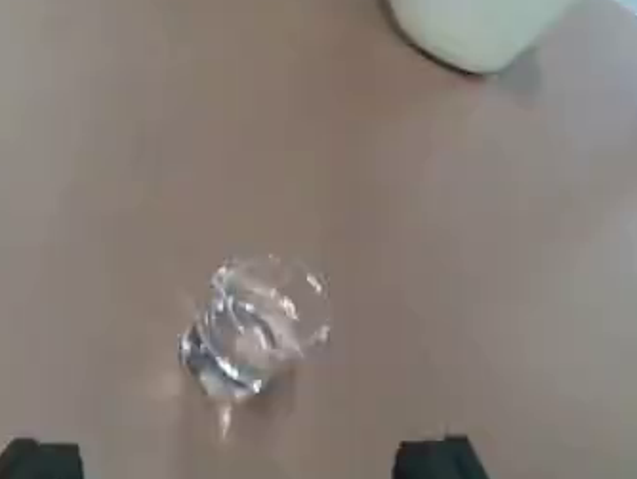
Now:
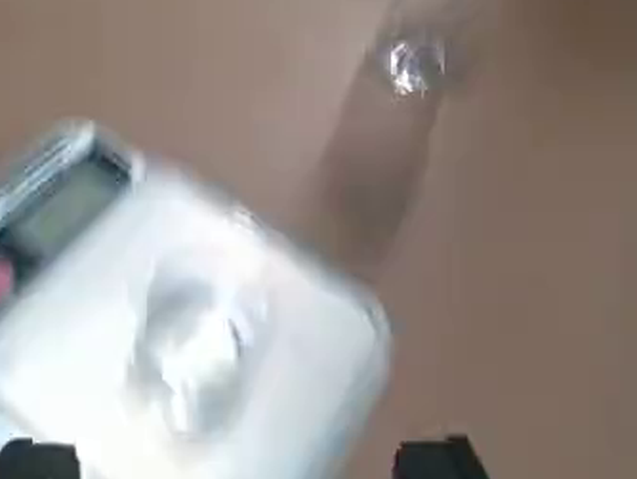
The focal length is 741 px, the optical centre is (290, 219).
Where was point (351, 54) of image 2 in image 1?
out of view
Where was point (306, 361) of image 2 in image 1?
out of view
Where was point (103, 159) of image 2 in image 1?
out of view
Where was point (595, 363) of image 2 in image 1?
[116, 93]
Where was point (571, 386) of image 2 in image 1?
[85, 114]
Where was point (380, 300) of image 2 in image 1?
out of view
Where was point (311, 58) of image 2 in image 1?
out of view
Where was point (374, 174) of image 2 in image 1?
out of view
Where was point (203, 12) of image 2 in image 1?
out of view
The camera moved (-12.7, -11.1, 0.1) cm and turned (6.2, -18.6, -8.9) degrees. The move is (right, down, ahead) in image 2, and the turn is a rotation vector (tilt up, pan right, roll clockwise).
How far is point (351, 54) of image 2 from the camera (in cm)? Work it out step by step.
Same point in image 1: out of view, so can't triangulate
Depth ~ 51.4 cm
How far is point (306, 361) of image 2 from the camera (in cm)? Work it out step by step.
Same point in image 1: out of view, so can't triangulate
Depth ~ 32.9 cm
